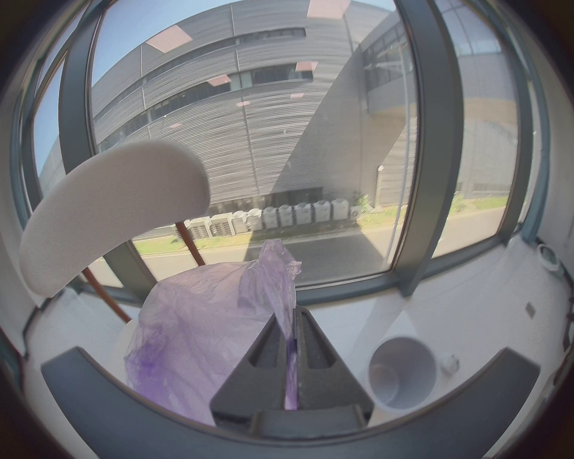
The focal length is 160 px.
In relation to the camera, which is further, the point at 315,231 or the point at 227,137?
the point at 315,231

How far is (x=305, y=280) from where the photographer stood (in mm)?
774

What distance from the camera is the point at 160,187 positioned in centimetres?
21.9

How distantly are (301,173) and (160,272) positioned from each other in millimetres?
951

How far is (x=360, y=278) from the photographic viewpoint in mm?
764

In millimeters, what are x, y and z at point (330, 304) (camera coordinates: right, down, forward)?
(218, 370, 717)

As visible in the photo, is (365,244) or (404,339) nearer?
(404,339)

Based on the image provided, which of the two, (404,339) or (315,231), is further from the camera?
(315,231)

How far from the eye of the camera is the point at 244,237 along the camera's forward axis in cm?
64.0

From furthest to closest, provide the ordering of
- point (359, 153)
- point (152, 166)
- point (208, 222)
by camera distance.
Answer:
point (208, 222), point (359, 153), point (152, 166)

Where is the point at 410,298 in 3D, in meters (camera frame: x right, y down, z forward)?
(0.645, 0.357, 0.642)

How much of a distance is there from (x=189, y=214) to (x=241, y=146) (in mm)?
319

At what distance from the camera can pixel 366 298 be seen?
70.4 cm

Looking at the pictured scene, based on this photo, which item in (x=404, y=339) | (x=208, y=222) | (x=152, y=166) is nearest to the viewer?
(x=152, y=166)

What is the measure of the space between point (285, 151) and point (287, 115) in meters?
0.117

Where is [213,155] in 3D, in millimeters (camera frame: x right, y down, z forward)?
(-254, -257, 475)

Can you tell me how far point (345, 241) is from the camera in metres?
0.662

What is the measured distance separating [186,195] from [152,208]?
7.9 centimetres

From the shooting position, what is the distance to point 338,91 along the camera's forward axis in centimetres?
37.6

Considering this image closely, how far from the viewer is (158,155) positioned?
197mm

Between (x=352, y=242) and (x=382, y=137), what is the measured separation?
1.468 ft

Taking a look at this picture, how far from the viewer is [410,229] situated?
0.579m

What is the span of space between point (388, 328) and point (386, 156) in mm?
721
